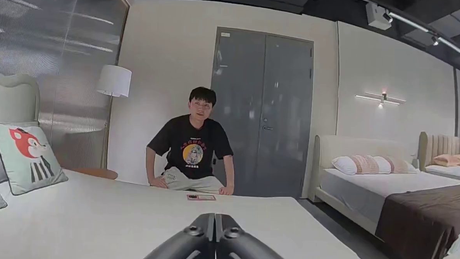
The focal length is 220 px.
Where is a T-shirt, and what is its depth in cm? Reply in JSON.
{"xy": [191, 147], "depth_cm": 166.7}
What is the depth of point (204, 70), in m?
2.923
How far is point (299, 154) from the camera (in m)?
2.967
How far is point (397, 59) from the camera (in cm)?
305.0
